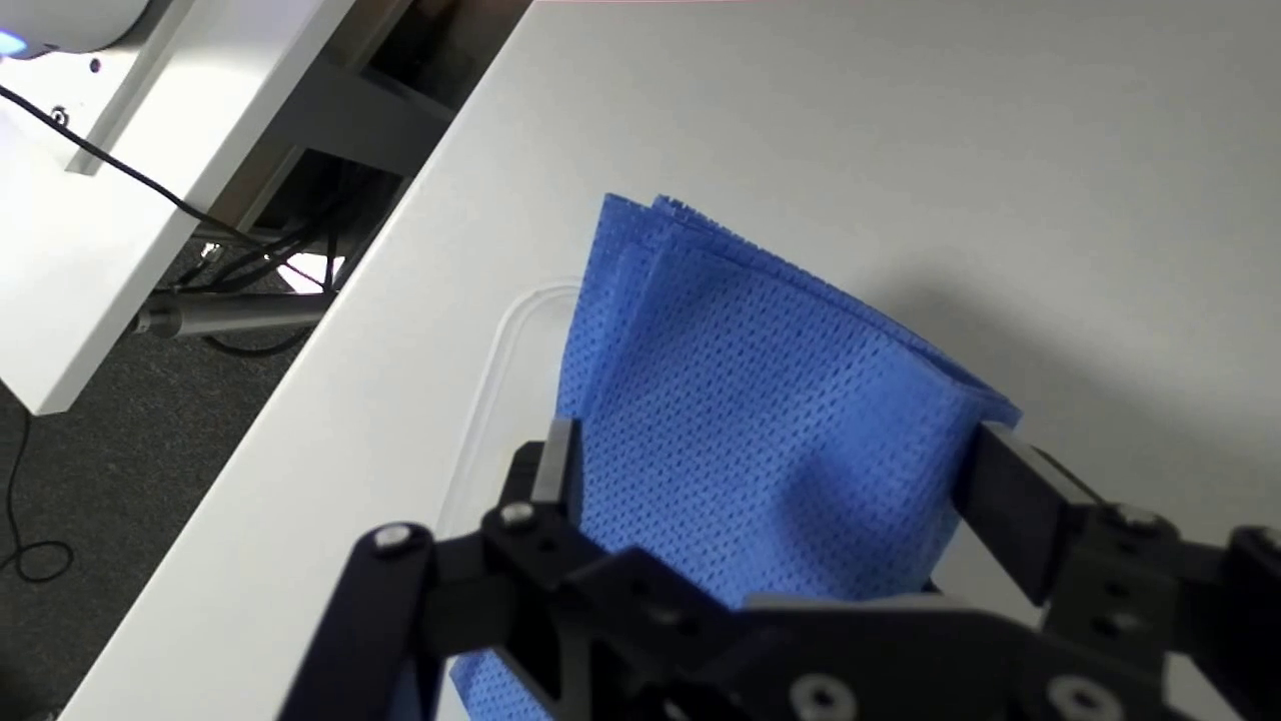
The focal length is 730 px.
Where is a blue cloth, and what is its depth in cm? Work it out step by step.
Position in the image: (781, 414)
Opposite edges: (569, 335), (947, 541)
Span in the image = √((947 − 569)² + (541 − 335)²) = 430 px
Physical span ≈ 11.5 cm
Depth = focal length × physical span ÷ span in the image = 730 × 11.5 ÷ 430 = 19.5 cm
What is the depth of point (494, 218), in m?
0.282
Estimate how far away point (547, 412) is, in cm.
28.4
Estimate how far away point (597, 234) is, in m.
0.202
